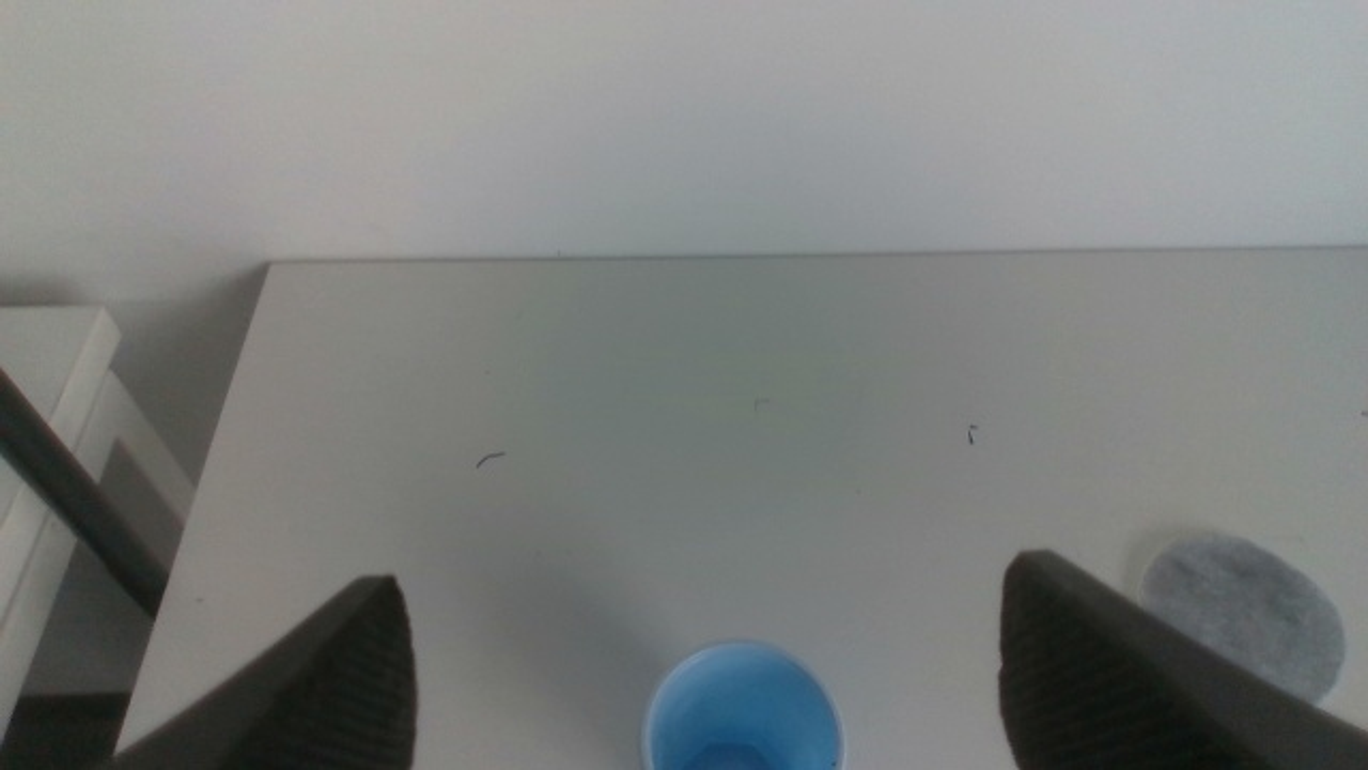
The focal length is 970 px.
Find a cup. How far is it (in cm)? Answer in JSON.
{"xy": [744, 717], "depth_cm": 39.5}
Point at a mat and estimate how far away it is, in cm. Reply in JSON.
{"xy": [1242, 606], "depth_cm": 45.2}
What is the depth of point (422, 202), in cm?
56.2
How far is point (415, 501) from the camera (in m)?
0.492
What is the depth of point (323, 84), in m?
0.500
